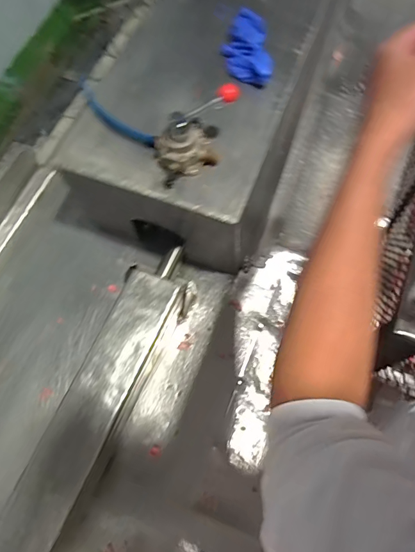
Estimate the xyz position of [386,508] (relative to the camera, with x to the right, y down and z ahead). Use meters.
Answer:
(0.089, 0.116, 0.198)

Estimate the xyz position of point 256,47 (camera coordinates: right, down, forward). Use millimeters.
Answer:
(80, -373, 663)

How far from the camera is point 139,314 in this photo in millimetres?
660

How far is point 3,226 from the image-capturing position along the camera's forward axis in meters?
0.862

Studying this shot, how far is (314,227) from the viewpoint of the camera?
828 millimetres

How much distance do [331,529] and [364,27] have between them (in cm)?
120.0

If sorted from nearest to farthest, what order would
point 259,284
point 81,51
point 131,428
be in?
point 131,428 < point 259,284 < point 81,51

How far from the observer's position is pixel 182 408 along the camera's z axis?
705 mm

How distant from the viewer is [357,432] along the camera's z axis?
10.05 inches

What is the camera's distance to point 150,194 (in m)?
0.614

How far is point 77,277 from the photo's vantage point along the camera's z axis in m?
0.792

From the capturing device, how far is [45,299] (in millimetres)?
784

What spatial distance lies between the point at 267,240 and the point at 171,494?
0.470 metres

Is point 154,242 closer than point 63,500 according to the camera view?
No

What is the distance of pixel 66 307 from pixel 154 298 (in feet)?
0.684

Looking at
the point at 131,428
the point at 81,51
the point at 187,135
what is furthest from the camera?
the point at 81,51

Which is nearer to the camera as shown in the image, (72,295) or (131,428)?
(131,428)

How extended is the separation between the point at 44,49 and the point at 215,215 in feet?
6.071

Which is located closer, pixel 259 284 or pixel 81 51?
pixel 259 284

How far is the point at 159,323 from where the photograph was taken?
66.7cm

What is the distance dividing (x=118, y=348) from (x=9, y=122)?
5.635ft

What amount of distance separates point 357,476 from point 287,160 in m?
0.752

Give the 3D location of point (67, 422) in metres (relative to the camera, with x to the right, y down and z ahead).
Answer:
(-0.205, 0.216, 0.620)
